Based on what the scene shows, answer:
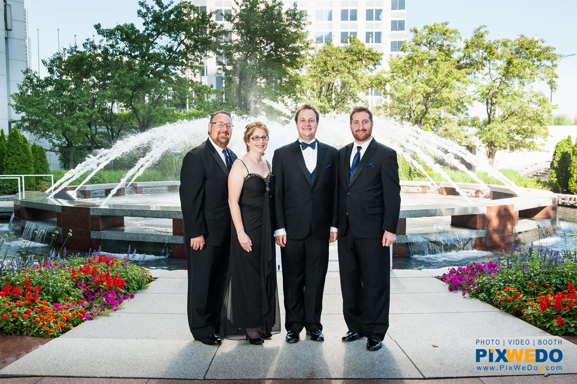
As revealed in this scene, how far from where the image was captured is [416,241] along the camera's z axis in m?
8.81

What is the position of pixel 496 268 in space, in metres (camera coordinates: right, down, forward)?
(2.99, 1.10, 5.88)

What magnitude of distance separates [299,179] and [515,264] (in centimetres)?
388

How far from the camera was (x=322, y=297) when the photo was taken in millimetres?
4066

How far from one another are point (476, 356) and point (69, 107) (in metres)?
28.5

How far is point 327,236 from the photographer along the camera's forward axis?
3939 mm

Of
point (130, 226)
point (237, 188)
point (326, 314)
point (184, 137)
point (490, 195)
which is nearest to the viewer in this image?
point (237, 188)

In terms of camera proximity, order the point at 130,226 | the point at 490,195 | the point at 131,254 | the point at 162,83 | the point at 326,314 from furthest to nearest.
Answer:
the point at 162,83
the point at 490,195
the point at 130,226
the point at 131,254
the point at 326,314

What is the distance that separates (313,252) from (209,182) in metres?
1.20

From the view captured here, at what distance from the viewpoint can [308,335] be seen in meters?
4.02

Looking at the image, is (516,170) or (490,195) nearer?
(490,195)

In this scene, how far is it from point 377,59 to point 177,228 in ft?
90.0

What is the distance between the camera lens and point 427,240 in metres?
8.92

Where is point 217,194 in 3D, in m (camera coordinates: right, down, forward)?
(-0.69, 0.02, 3.97)

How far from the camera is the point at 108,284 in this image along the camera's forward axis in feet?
17.8

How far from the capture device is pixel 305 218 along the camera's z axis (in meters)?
3.86

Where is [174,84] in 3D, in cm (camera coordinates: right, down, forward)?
(-746, -698, 2666)

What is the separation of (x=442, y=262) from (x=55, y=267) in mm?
6919

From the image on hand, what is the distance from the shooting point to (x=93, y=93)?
1049 inches

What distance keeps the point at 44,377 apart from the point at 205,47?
27605mm

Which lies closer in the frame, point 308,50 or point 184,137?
point 184,137

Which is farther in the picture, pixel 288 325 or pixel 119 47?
pixel 119 47

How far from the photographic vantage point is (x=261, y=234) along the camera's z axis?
3885 millimetres
